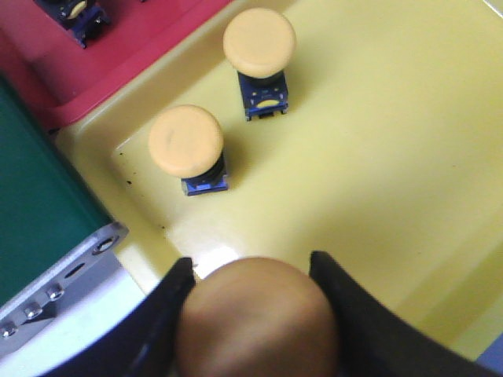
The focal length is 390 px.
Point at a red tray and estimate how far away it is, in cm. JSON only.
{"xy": [64, 80], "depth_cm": 28.6}
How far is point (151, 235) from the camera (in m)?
0.250
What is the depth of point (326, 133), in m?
0.268
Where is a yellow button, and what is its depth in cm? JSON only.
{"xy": [259, 37], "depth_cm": 20.3}
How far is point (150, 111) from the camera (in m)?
0.272
